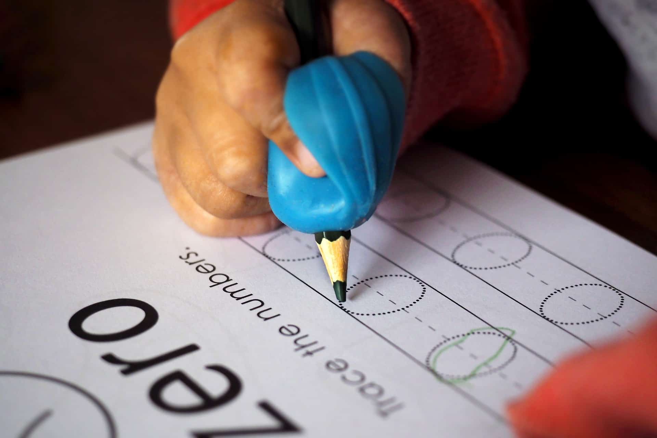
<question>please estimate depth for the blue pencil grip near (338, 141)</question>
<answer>24.8 cm</answer>
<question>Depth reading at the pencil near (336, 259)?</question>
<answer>27.6 cm</answer>
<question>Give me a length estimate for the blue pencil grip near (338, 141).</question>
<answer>4.1 cm</answer>
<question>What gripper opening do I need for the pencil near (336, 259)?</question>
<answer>0.6 cm</answer>
